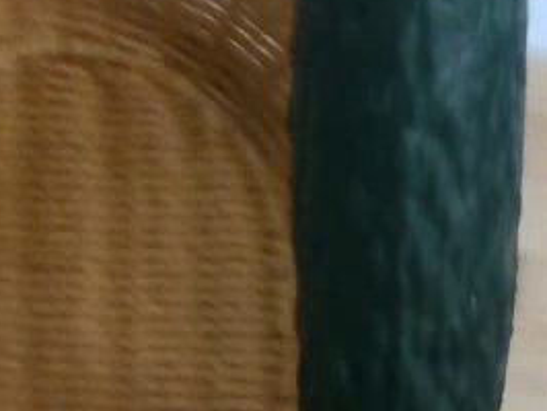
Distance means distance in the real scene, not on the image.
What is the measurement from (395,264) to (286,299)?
0.859 ft

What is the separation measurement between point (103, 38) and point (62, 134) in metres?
0.037

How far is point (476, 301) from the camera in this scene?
15.0 centimetres

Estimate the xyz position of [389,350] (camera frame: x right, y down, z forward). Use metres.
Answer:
(0.014, 0.017, 0.148)

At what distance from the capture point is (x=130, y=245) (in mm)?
412

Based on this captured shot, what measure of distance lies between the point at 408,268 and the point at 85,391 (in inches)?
10.61

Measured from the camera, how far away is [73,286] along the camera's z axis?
40.9cm

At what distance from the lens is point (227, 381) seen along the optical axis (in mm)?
400

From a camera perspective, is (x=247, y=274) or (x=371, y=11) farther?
(x=247, y=274)

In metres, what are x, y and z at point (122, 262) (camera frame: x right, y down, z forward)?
(-0.050, 0.019, 0.411)

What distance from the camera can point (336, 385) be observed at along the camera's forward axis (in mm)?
151

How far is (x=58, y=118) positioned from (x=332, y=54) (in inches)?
11.44

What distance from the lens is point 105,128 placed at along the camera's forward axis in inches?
16.71

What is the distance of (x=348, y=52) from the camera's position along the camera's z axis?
14.5cm

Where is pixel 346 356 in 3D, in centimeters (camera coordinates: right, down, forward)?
(0.9, 1.8, 15.0)

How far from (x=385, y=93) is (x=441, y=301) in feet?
0.083

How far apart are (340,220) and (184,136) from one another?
0.914 feet

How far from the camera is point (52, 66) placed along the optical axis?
43.0 centimetres

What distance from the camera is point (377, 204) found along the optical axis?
0.146m
